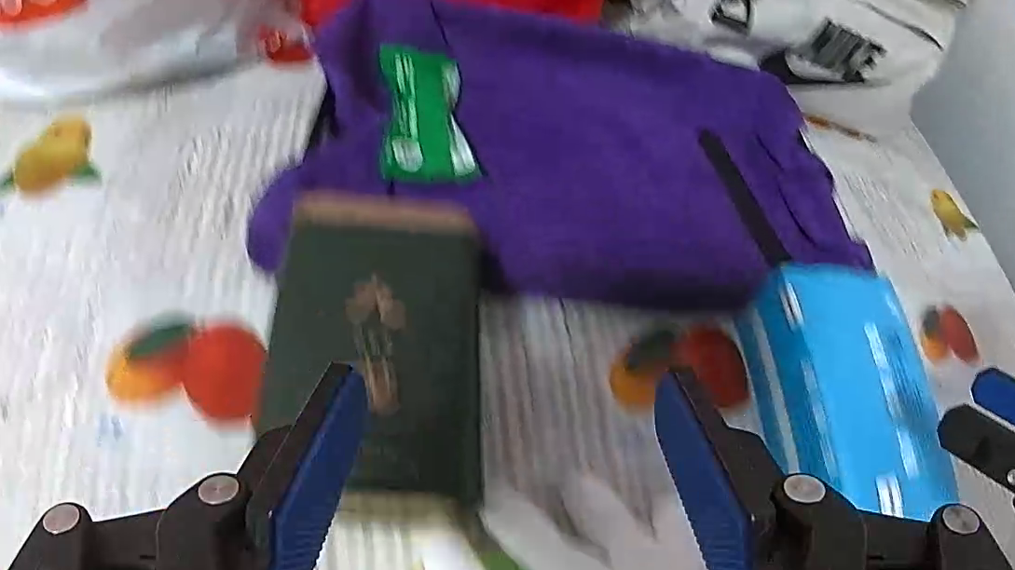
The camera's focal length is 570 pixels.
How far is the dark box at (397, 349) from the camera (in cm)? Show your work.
Physical size ≈ 7.7 cm
Edge pixels: (269, 331), (479, 361)
Size in pixels = √((479 - 269)² + (361 - 331)²) = 212 px
Distance from the camera = focal length × physical size / size in pixels = 570 × 7.7 / 212 = 20.7 cm
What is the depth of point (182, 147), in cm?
30.3
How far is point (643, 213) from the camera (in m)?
0.34
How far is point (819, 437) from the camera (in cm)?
22.4
